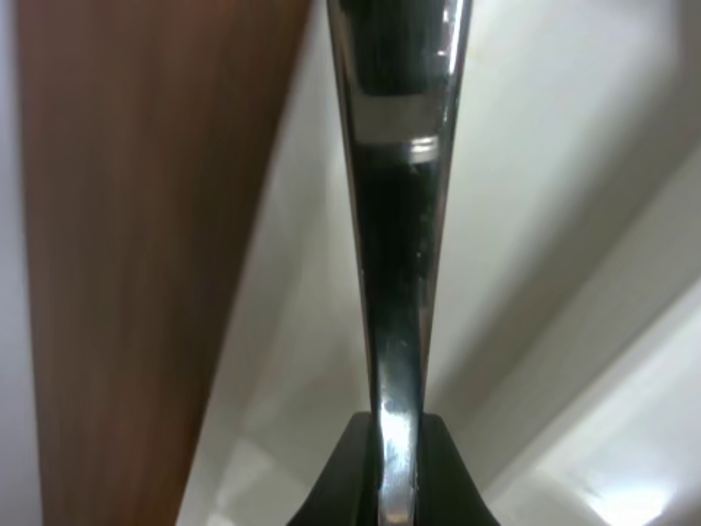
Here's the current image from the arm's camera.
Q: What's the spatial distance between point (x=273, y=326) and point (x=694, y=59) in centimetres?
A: Roughly 16.6 centimetres.
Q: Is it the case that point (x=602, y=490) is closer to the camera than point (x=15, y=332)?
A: yep
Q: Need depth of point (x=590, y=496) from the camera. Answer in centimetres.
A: 19.3 centimetres, roughly.
